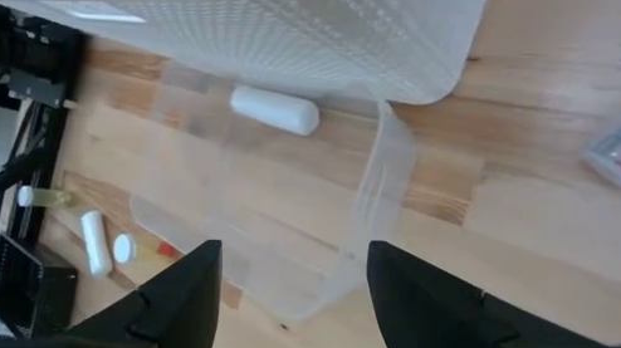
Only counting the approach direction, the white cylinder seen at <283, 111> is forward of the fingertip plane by 0.22 metres.
